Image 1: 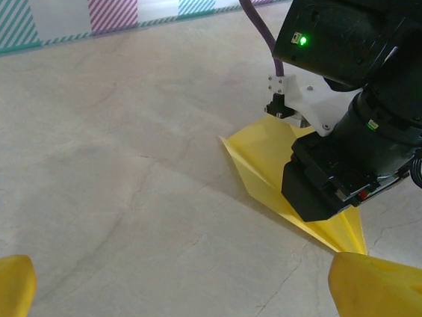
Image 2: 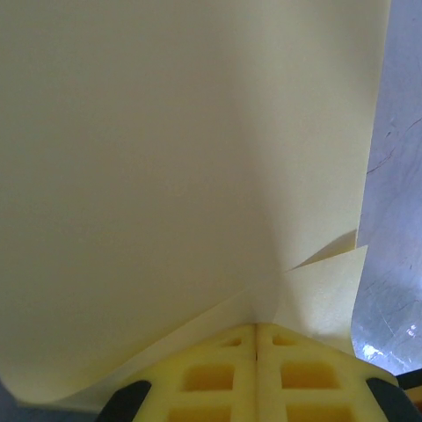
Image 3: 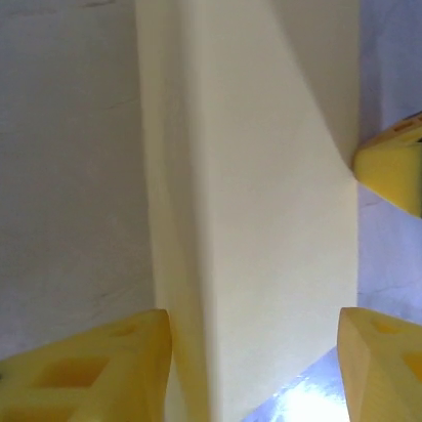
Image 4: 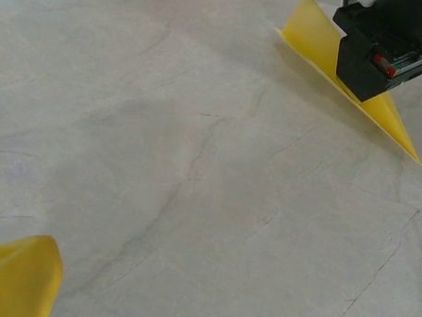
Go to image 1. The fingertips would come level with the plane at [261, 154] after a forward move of 24.6 centimeters.
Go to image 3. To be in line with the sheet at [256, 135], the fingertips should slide 0.2 centimeters to the right.
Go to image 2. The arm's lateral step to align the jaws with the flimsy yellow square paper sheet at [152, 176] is 1.9 centimeters to the left.
